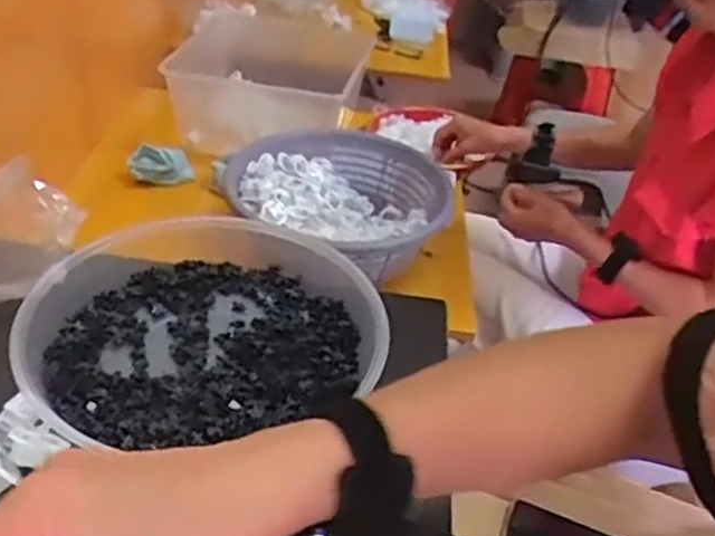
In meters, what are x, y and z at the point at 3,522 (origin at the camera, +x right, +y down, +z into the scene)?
(-0.132, 0.095, 0.281)

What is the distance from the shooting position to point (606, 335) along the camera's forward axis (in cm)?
37.0

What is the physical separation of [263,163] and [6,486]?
0.702m

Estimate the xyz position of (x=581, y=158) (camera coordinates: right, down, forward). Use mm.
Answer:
(372, -183, 1268)

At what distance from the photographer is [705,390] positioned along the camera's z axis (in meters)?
0.319

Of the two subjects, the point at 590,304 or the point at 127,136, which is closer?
the point at 590,304

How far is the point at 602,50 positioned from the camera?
8.044ft

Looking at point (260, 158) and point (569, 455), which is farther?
point (260, 158)

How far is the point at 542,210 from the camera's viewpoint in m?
1.030

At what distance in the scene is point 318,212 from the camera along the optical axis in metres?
1.005

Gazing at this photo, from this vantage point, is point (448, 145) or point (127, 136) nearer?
point (448, 145)

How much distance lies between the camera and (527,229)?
41.26 inches

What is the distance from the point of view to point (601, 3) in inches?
104.23

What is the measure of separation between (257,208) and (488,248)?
0.422 m

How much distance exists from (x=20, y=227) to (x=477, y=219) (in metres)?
0.797

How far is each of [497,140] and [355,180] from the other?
10.93 inches

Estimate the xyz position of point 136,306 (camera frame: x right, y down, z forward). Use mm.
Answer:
(-158, 28, 536)

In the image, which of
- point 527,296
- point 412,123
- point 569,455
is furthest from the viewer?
point 412,123

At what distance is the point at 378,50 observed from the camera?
1.801 metres

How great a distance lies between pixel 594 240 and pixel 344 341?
602 mm

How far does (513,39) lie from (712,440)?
8.035 feet

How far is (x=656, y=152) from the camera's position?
90.6 cm

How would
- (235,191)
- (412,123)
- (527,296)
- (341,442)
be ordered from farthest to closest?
(412,123)
(527,296)
(235,191)
(341,442)
